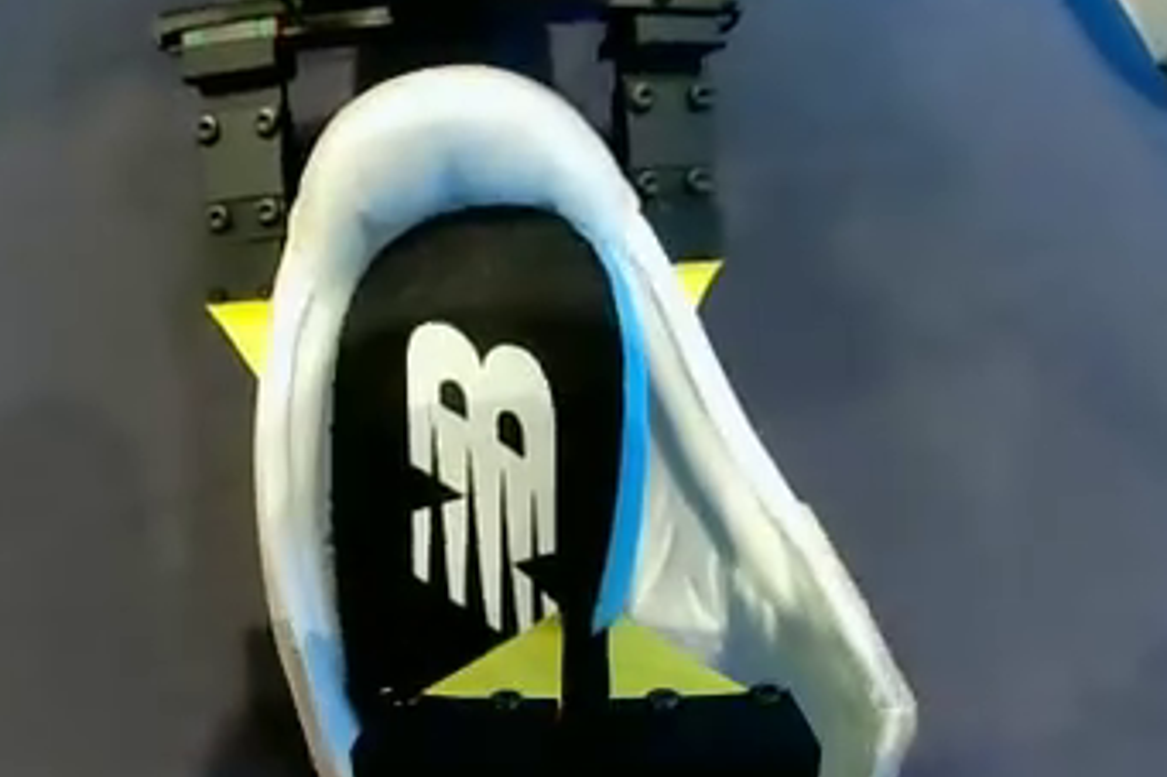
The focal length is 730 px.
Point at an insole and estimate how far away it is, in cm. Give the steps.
Position in the image: (477, 395)
Opposite edges: (333, 462), (621, 462)
Size in the image = 621 - 333 = 288 px
Actual size: about 4.6 cm
Distance = focal length * actual size / size in the image = 730 * 4.6 / 288 = 11.7 cm
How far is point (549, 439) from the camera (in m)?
0.110
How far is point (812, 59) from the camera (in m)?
0.266
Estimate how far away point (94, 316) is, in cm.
19.5
